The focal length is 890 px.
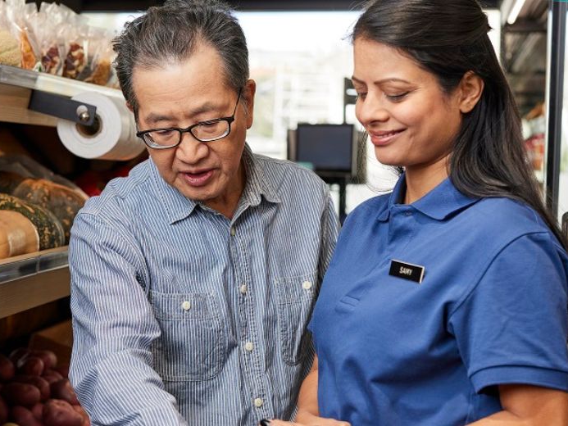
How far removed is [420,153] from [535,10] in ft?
9.60

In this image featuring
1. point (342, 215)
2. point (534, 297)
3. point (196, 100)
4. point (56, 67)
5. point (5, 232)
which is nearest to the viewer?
point (534, 297)

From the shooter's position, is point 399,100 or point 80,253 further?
point 80,253

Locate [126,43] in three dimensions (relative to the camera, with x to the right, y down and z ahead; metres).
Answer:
(-0.30, -0.32, 1.67)

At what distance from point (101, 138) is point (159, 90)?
32.1 inches

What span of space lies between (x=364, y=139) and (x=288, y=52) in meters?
5.29

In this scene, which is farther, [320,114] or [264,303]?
[320,114]

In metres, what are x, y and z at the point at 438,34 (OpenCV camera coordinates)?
(0.23, -0.27, 1.36)

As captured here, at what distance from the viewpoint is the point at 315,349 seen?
1802 mm

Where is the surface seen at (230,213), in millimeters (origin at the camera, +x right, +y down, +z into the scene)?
(-109, 1, 1814)

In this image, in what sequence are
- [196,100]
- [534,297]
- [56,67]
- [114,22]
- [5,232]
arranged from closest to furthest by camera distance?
[534,297]
[196,100]
[5,232]
[56,67]
[114,22]

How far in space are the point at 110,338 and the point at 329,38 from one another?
5.60 metres

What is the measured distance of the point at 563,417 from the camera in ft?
4.06

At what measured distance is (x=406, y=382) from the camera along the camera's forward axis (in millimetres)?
1353

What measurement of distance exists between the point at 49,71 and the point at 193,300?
1.31m

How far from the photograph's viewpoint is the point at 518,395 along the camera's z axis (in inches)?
48.1

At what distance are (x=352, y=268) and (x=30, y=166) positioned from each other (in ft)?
5.58

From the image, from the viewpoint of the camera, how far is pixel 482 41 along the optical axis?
4.66 ft

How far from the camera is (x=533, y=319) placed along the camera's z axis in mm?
1206

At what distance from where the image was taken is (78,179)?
3.35 metres

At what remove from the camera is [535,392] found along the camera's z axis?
4.00 feet

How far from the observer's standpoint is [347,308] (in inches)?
56.7

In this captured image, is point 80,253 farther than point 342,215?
No
